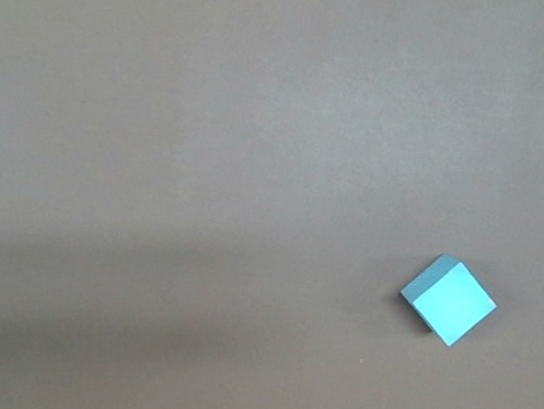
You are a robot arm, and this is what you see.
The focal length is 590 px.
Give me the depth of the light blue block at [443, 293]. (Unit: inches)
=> About 22.0 in from the camera.
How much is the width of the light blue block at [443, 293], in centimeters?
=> About 6.3 cm, judging by the image.
